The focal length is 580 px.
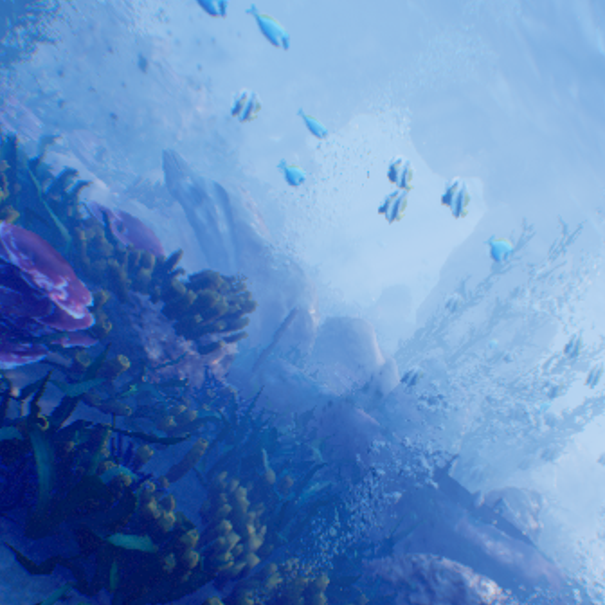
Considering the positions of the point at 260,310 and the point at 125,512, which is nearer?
the point at 125,512

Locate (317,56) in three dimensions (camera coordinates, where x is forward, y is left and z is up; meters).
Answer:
(33.10, -1.06, 12.54)

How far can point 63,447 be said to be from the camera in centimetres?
489

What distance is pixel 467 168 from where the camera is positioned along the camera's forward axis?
34.1 metres

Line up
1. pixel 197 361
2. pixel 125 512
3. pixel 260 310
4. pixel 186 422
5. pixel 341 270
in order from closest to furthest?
pixel 125 512, pixel 186 422, pixel 197 361, pixel 260 310, pixel 341 270

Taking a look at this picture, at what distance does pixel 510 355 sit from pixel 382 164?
7254 centimetres

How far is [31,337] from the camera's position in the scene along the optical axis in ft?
17.8

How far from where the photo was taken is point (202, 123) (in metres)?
21.3

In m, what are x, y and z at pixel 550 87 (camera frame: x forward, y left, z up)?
(23.34, -9.78, 8.22)

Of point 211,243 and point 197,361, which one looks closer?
point 197,361

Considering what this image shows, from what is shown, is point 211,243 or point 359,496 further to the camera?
point 211,243

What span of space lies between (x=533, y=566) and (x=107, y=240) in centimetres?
808

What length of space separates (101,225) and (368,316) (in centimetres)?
2697

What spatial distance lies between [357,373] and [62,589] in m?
12.2

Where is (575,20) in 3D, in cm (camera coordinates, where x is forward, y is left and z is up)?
(1871, -852, 852)

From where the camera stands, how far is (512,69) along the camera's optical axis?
82.4 feet

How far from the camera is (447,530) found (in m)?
8.95

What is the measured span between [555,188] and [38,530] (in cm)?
3052

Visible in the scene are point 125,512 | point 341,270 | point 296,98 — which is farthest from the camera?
point 341,270

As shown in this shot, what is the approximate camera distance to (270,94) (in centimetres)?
3334

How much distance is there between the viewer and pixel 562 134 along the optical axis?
25.5 metres

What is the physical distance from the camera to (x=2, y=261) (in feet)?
18.2

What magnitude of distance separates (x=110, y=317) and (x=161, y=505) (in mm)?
2579
